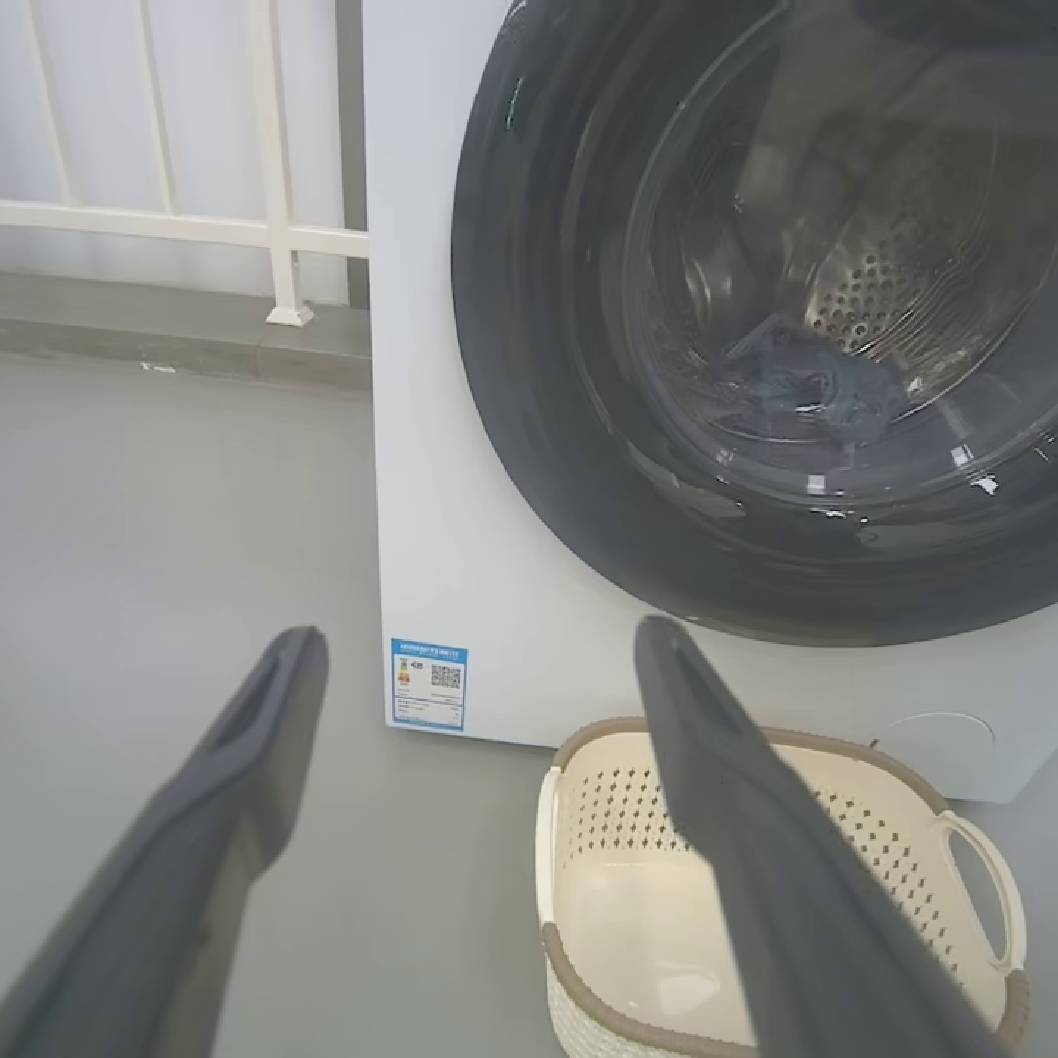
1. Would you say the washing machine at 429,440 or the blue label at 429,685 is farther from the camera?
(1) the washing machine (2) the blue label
2
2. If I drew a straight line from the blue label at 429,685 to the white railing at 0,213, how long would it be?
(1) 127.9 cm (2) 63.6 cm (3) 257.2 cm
1
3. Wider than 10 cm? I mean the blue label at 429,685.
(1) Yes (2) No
2
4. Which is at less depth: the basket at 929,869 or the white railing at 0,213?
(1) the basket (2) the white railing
1
